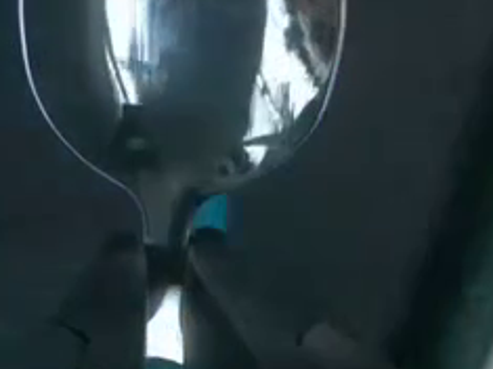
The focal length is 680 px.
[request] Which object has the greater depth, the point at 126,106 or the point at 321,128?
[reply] The point at 321,128 is deeper.
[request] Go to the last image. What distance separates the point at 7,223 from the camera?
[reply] 19 centimetres or so.
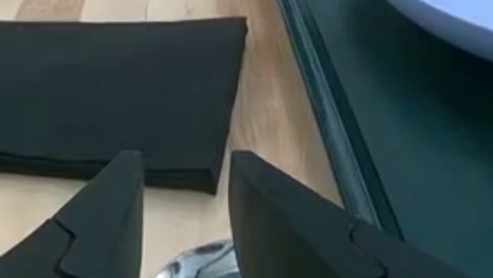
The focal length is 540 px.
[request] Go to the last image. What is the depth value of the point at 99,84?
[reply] The point at 99,84 sits about 28 centimetres away.
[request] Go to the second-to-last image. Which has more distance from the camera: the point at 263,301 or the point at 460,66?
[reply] The point at 460,66, by depth.
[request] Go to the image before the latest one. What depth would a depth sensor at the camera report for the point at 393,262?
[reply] 19 centimetres.
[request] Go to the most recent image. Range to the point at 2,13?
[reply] It's roughly 34 centimetres from the lens.
